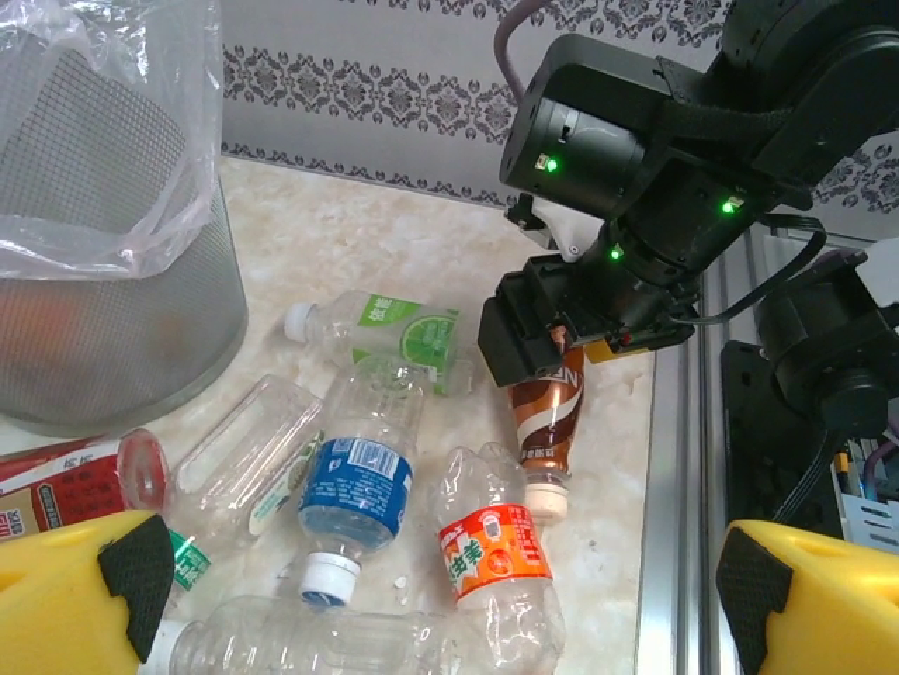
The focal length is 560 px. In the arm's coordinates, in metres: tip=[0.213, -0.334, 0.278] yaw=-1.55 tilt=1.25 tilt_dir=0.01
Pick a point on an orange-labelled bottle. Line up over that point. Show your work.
Orange-labelled bottle: at (492, 556)
Where the gripper would land: below the picture
Offset right in the picture ≈ 0.033 m
Offset up in the picture ≈ 0.090 m
Picture right, in the arm's axes = (cos(yaw), sin(yaw)) = (cos(-1.55), sin(-1.55)) = (0.021, -1.000)
Picture up, in the arm's axes = (-sin(yaw), cos(yaw)) = (1.000, 0.021)
Move = offset right × picture right + offset up × picture up = 0.033 × (0.021, -1.000) + 0.090 × (1.000, 0.021) = (0.091, -0.031) m
Goal = tip + move = (0.213, -0.334) + (0.091, -0.031) = (0.304, -0.365) m
Distance to move = √(0.091² + (-0.031)²) = 0.096 m
Lined up before the move (within 0.02 m)? 0.096 ≥ 0.02, so no
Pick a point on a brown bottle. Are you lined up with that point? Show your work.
Brown bottle: at (555, 422)
Where the gripper would land: below the picture
Offset right in the picture ≈ 0.083 m
Offset up in the picture ≈ 0.186 m
Picture right, in the arm's axes = (cos(yaw), sin(yaw)) = (cos(-1.55), sin(-1.55)) = (0.021, -1.000)
Picture up, in the arm's axes = (-sin(yaw), cos(yaw)) = (1.000, 0.021)
Move = offset right × picture right + offset up × picture up = 0.083 × (0.021, -1.000) + 0.186 × (1.000, 0.021) = (0.188, -0.079) m
Goal = tip + move = (0.213, -0.334) + (0.188, -0.079) = (0.401, -0.413) m
Distance to move = √(0.188² + (-0.079)²) = 0.204 m
Lined up (within 0.02 m)? 0.204 ≥ 0.02, so no
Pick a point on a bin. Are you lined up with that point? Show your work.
Bin: at (113, 324)
Where the gripper would land: below the picture
Offset right in the picture ≈ -0.204 m
Offset up in the picture ≈ 0.209 m
Picture right, in the arm's axes = (cos(yaw), sin(yaw)) = (cos(-1.55), sin(-1.55)) = (0.021, -1.000)
Picture up, in the arm's axes = (-sin(yaw), cos(yaw)) = (1.000, 0.021)
Move = offset right × picture right + offset up × picture up = -0.204 × (0.021, -1.000) + 0.209 × (1.000, 0.021) = (0.205, 0.208) m
Goal = tip + move = (0.213, -0.334) + (0.205, 0.208) = (0.418, -0.126) m
Distance to move = √(0.205² + 0.208²) = 0.292 m
Lined up (within 0.02 m)? 0.292 ≥ 0.02, so no
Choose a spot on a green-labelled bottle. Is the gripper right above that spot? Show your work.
Green-labelled bottle: at (401, 331)
Where the gripper would land: below the picture
Offset right in the picture ≈ -0.026 m
Offset up in the picture ≈ 0.259 m
Picture right, in the arm's axes = (cos(yaw), sin(yaw)) = (cos(-1.55), sin(-1.55)) = (0.021, -1.000)
Picture up, in the arm's axes = (-sin(yaw), cos(yaw)) = (1.000, 0.021)
Move = offset right × picture right + offset up × picture up = -0.026 × (0.021, -1.000) + 0.259 × (1.000, 0.021) = (0.258, 0.031) m
Goal = tip + move = (0.213, -0.334) + (0.258, 0.031) = (0.471, -0.303) m
Distance to move = √(0.258² + 0.031²) = 0.260 m
Lined up (within 0.02 m)? 0.260 ≥ 0.02, so no
